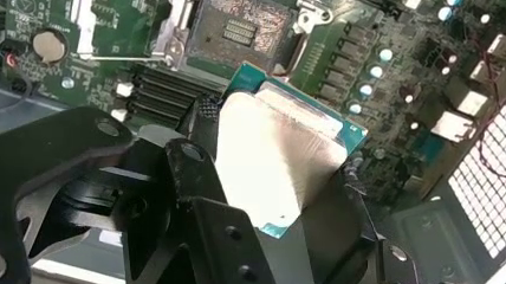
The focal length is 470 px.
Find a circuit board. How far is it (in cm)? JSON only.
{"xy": [365, 4], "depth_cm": 28.5}
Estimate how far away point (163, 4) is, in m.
0.290
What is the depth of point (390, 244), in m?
0.122
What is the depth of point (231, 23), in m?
0.290
